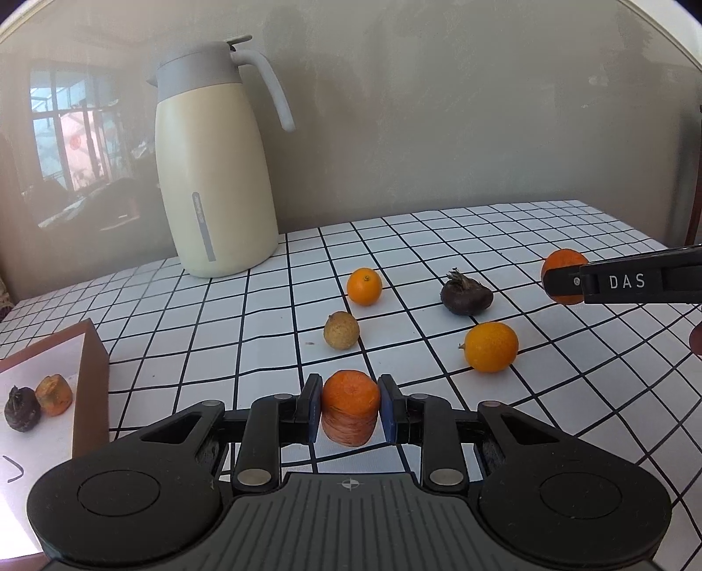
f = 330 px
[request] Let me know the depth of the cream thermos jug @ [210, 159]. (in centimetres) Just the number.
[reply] 29.5
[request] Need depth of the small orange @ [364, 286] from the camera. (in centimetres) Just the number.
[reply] 27.1
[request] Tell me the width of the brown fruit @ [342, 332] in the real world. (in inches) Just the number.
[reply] 1.0
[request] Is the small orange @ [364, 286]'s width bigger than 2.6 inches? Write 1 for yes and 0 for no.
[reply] 0
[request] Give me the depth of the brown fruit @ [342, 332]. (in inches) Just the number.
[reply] 9.1
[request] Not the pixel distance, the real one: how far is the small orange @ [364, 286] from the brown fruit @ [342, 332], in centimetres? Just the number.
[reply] 5.5
